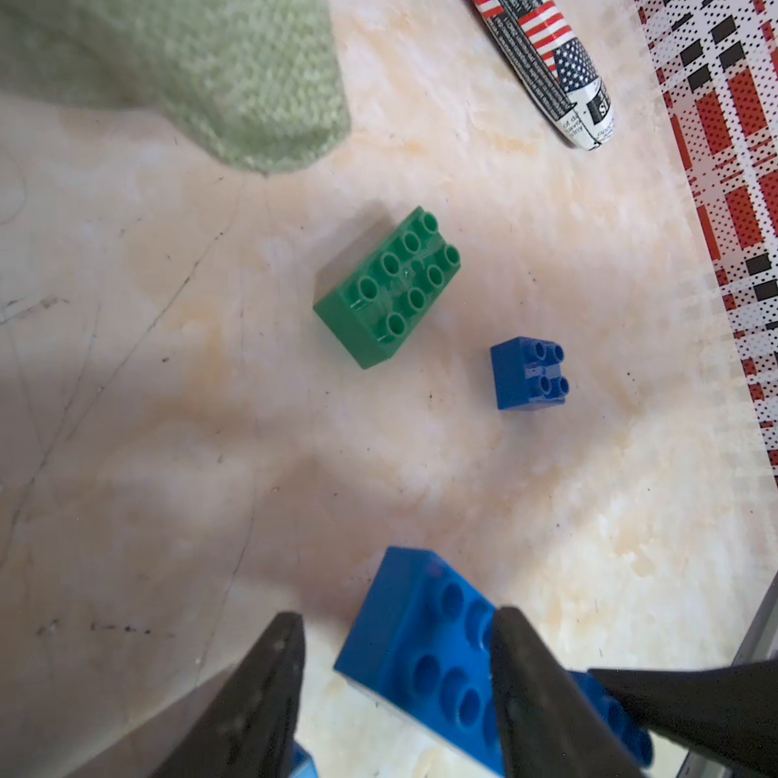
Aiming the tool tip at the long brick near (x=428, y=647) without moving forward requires 1 cm right and 1 cm down.
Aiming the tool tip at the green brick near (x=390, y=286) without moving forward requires 0 cm left and 4 cm up.
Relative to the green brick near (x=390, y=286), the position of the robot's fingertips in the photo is lower.
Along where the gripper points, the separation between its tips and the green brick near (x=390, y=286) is 11 cm.
